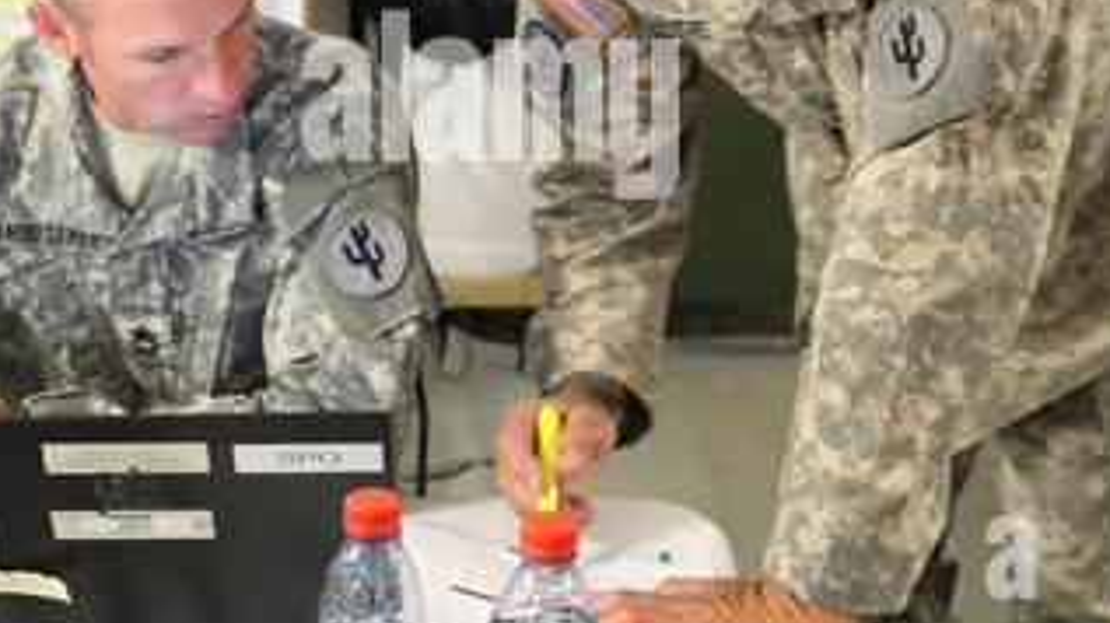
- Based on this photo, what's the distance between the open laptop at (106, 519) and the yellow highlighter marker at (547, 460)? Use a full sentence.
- The distance from the open laptop at (106, 519) to the yellow highlighter marker at (547, 460) is 1.4 ft.
